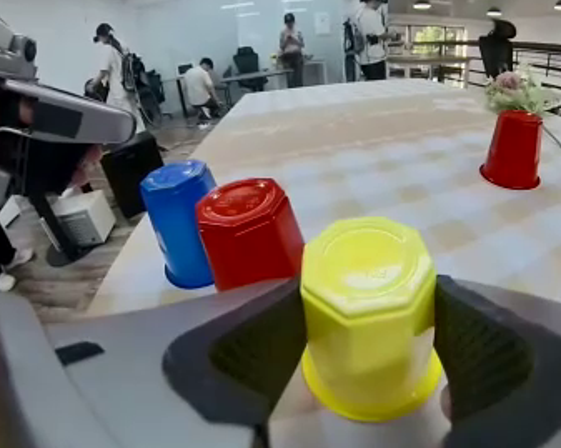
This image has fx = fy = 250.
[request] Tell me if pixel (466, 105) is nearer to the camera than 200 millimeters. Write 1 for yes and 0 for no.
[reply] 0
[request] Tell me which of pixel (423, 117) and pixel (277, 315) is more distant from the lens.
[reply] Pixel (423, 117).
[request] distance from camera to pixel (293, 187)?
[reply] 294 millimeters.
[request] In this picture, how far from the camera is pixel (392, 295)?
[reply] 85 millimeters.
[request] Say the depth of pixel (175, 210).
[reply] 172 millimeters.
